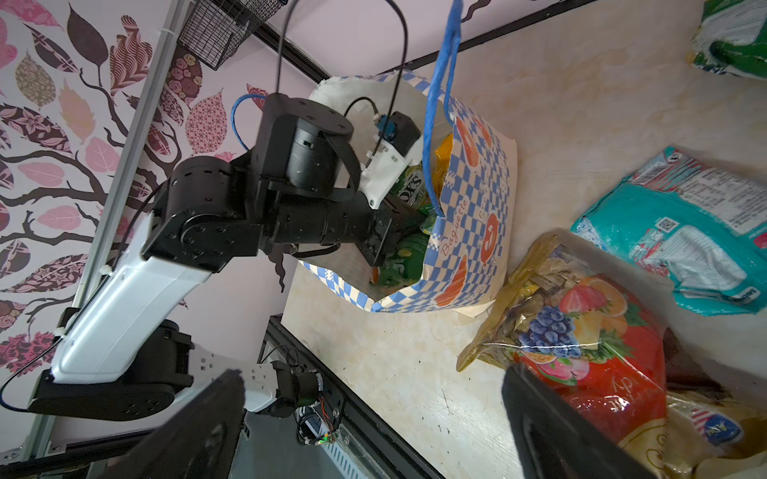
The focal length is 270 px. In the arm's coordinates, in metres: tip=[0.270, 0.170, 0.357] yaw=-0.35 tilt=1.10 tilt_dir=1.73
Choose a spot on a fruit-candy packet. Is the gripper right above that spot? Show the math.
Fruit-candy packet: at (565, 323)
Where the gripper would land: (560, 371)
Offset right in the picture ≈ 0.020 m
Offset up in the picture ≈ 0.042 m
Picture right, in the arm's axes = (cos(yaw), sin(yaw)) = (cos(-0.35), sin(-0.35)) = (0.939, -0.343)
Picture up, in the arm's axes = (-sin(yaw), cos(yaw)) = (0.343, 0.939)
Move = offset right × picture right + offset up × picture up = 0.020 × (0.939, -0.343) + 0.042 × (0.343, 0.939) = (0.033, 0.033) m
Target = tip + move = (0.270, 0.170) + (0.033, 0.033) = (0.303, 0.203) m
Distance to move = √(0.033² + 0.033²) = 0.047 m
Lined up (within 0.02 m)? 0.047 ≥ 0.02, so no
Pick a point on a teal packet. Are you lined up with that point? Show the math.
Teal packet: at (680, 220)
Where the gripper would land: (560, 371)
Offset right in the picture ≈ 0.130 m
Offset up in the picture ≈ 0.127 m
Picture right, in the arm's axes = (cos(yaw), sin(yaw)) = (cos(-0.35), sin(-0.35)) = (0.939, -0.343)
Picture up, in the arm's axes = (-sin(yaw), cos(yaw)) = (0.343, 0.939)
Move = offset right × picture right + offset up × picture up = 0.130 × (0.939, -0.343) + 0.127 × (0.343, 0.939) = (0.166, 0.075) m
Target = tip + move = (0.270, 0.170) + (0.166, 0.075) = (0.436, 0.245) m
Distance to move = √(0.166² + 0.075²) = 0.182 m
Lined up (within 0.02 m)? 0.182 ≥ 0.02, so no
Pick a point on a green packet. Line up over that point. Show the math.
Green packet: at (400, 270)
Where the gripper would land: (560, 371)
Offset right in the picture ≈ -0.122 m
Offset up in the picture ≈ 0.103 m
Picture right, in the arm's axes = (cos(yaw), sin(yaw)) = (cos(-0.35), sin(-0.35)) = (0.939, -0.343)
Picture up, in the arm's axes = (-sin(yaw), cos(yaw)) = (0.343, 0.939)
Move = offset right × picture right + offset up × picture up = -0.122 × (0.939, -0.343) + 0.103 × (0.343, 0.939) = (-0.079, 0.139) m
Target = tip + move = (0.270, 0.170) + (-0.079, 0.139) = (0.191, 0.309) m
Distance to move = √((-0.079)² + 0.139²) = 0.160 m
Lined up before moving (within 0.02 m)? 0.160 ≥ 0.02, so no
